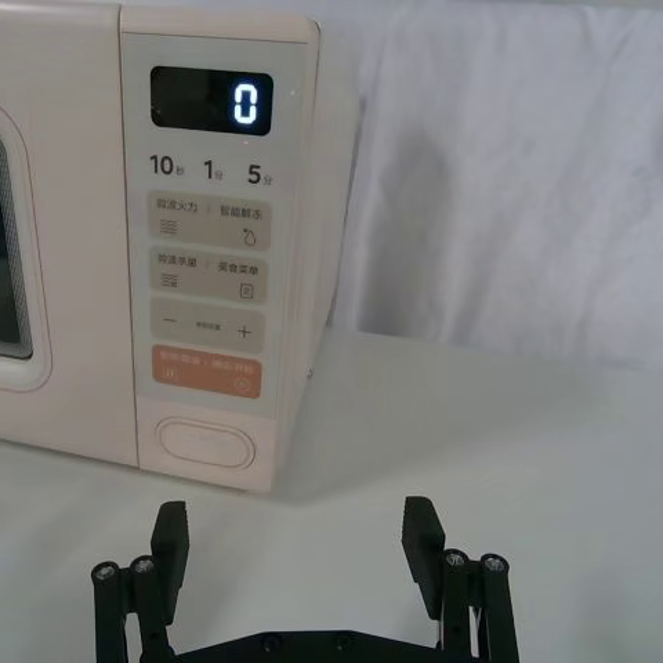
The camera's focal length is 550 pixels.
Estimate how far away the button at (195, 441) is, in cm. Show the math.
Physical span: about 5.7 cm
Opposite edges: (156, 434), (254, 452)
Span in pixels = sqrt((254 - 156)^2 + (452 - 434)^2) = 100 px
Distance from the camera = focal length * physical span / span in pixels = 550 * 5.7 / 100 = 31.4 cm
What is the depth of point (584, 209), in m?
0.533
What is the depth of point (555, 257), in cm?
55.8
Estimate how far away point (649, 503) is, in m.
0.351
